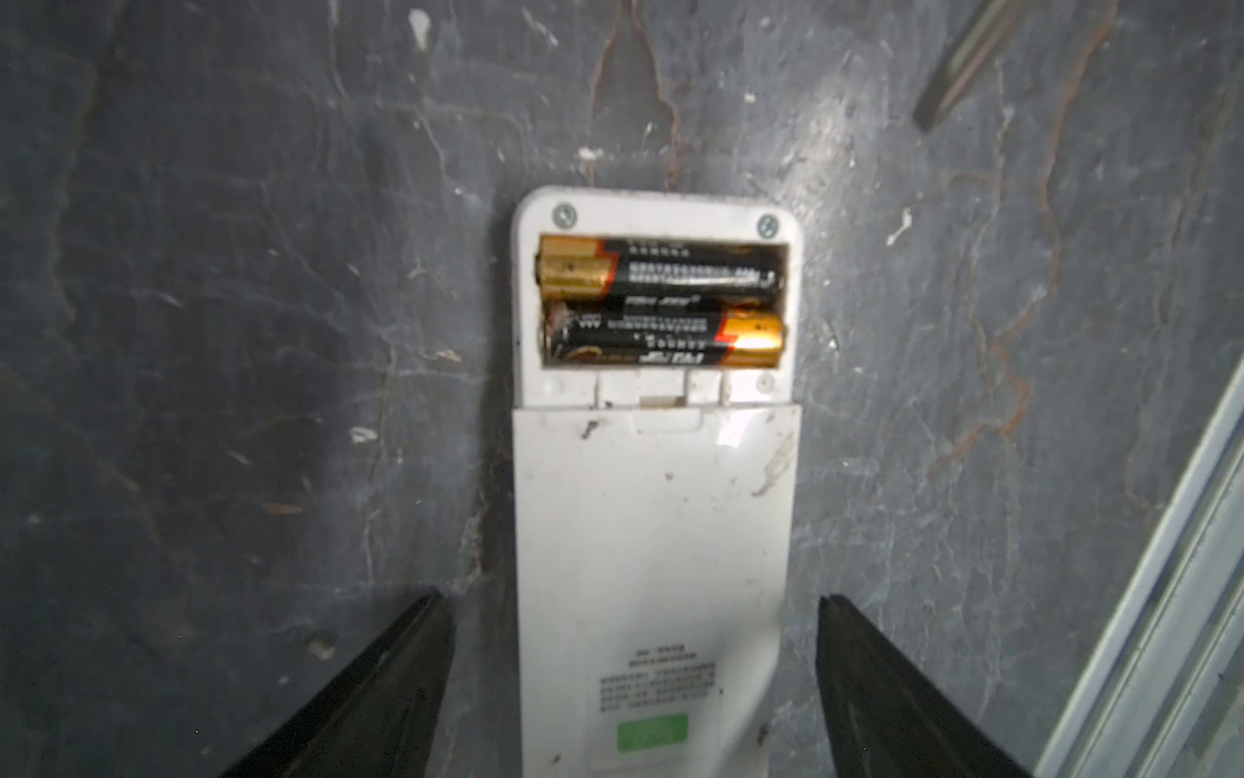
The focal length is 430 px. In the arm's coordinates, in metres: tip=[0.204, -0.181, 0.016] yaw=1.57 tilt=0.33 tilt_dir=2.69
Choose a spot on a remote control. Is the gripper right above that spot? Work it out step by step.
Remote control: at (650, 539)
Where the gripper would land: (626, 627)
Offset right in the picture ≈ 0.003 m
Offset up in the picture ≈ 0.024 m
Picture right, in the arm's axes = (cos(yaw), sin(yaw)) = (cos(1.57), sin(1.57)) = (0.001, 1.000)
Picture up, in the arm's axes = (-sin(yaw), cos(yaw)) = (-1.000, 0.001)
Move = offset right * picture right + offset up * picture up = 0.003 * (0.001, 1.000) + 0.024 * (-1.000, 0.001) = (-0.024, 0.003) m
New position = tip + move = (0.204, -0.181) + (-0.024, 0.003) = (0.180, -0.178) m
Distance to move = sqrt((-0.024)^2 + 0.003^2) = 0.024 m
Lined up (within 0.02 m)? 0.024 >= 0.02, so no
